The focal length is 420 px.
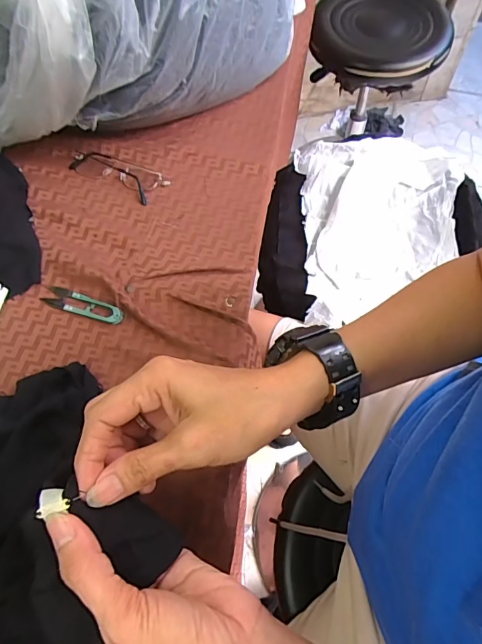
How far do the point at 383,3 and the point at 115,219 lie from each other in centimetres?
87.8

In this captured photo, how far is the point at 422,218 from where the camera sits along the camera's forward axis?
664 mm

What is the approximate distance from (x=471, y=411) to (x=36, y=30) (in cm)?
49.2

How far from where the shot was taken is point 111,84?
1.480 ft

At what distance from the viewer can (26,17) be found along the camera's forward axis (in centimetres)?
38.2

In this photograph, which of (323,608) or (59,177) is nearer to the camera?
(323,608)

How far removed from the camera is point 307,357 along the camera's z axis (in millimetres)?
264

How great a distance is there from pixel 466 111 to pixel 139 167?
1.385 metres

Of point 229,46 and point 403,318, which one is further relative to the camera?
point 229,46

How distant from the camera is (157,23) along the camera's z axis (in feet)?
1.419

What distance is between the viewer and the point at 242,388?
241 mm

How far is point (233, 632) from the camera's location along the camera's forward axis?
0.203 meters

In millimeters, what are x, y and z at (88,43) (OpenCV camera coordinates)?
(-150, -272, 408)

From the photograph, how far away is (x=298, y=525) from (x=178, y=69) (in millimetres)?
565

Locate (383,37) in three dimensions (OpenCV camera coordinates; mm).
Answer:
(312, -624, 912)

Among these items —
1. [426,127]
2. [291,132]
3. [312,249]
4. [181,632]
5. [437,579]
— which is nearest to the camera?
[181,632]

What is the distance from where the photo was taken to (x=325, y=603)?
0.462 m

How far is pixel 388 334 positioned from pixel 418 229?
17.20 inches

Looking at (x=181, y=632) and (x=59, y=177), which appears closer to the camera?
(x=181, y=632)

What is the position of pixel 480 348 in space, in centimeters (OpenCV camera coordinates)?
(19.0, 2.1, 32.9)

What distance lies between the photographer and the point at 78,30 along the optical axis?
1.307 ft

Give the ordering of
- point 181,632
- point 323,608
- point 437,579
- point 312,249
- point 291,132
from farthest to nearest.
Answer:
point 291,132
point 312,249
point 323,608
point 437,579
point 181,632

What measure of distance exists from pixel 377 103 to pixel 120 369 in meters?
1.408
